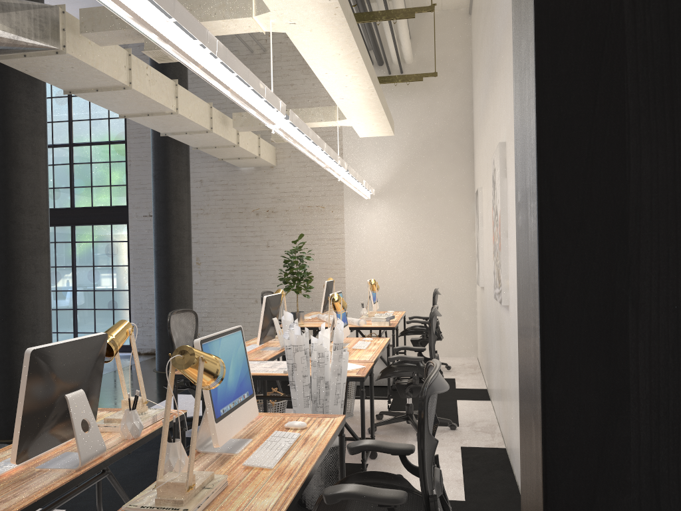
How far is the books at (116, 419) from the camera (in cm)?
286.6
